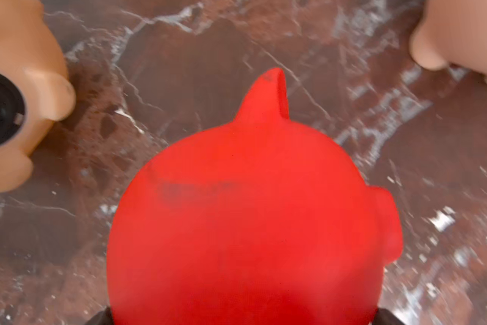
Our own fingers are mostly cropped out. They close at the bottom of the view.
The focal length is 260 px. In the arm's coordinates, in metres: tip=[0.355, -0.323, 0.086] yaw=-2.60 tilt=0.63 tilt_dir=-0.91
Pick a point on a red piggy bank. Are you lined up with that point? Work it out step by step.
Red piggy bank: pixel (244, 248)
Going straight down, the gripper lands at: (240, 323)
Gap right in the image ≈ 0.003 m
Gap up in the image ≈ 0.028 m
Image right, in the arm's axes = (cos(yaw), sin(yaw)) = (cos(-2.60), sin(-2.60)) = (-0.857, -0.516)
Image up, in the arm's axes = (-sin(yaw), cos(yaw)) = (0.516, -0.857)
Move = gap right × image right + gap up × image up = 0.003 × (-0.857, -0.516) + 0.028 × (0.516, -0.857) = (0.012, -0.026) m
New position = tip + move = (0.355, -0.323) + (0.012, -0.026) = (0.367, -0.349) m
Distance to move = √(0.012² + (-0.026)²) = 0.029 m
Lined up (within 0.02 m)? 0.029 ≥ 0.02, so no
